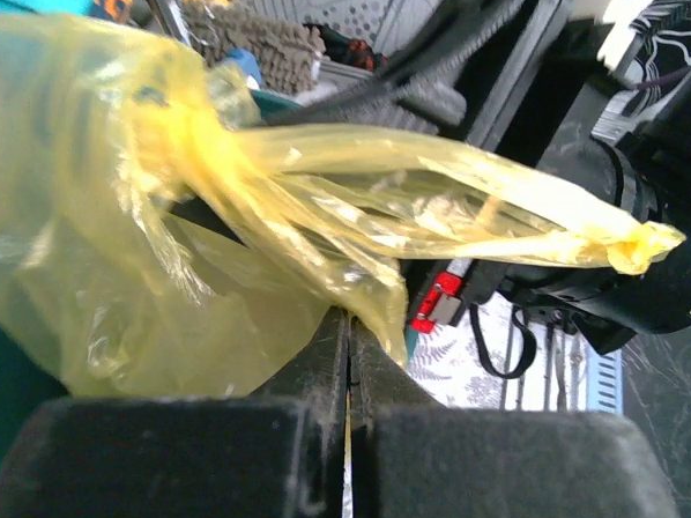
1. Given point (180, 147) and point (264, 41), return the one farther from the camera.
I'd go with point (264, 41).
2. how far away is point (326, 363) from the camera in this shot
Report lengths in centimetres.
About 9.6 cm from the camera.
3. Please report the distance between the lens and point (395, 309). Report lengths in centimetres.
11.9 cm, roughly.
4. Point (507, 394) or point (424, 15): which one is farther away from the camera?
The farther one is point (424, 15).
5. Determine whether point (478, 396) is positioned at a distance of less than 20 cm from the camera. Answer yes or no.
no
